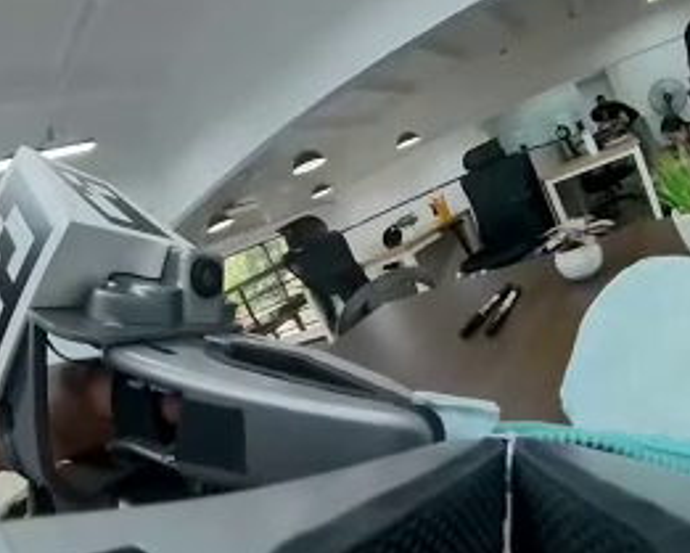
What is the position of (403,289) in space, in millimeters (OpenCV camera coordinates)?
(280, 68, 1993)

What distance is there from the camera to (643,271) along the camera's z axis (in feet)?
0.684

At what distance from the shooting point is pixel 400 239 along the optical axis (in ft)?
8.222

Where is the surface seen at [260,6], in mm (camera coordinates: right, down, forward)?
(-955, -2442, 3481)

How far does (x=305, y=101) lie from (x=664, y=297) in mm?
3795

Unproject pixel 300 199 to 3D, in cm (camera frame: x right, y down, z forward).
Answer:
(-74.6, -121.3, 666.1)

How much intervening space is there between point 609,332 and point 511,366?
144 millimetres

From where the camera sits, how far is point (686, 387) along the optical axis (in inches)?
6.38

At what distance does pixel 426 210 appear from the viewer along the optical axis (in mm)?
2821

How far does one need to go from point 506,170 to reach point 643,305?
8.439ft

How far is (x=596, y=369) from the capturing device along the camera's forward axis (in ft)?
0.706

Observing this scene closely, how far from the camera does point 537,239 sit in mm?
2307

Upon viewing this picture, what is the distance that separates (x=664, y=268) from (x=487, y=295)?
0.396 meters

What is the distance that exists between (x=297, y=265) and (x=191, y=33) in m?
3.284

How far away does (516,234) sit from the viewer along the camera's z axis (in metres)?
2.457

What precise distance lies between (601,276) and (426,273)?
5.001 feet

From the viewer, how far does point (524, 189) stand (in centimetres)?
239.7

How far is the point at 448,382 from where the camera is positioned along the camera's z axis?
0.395 metres
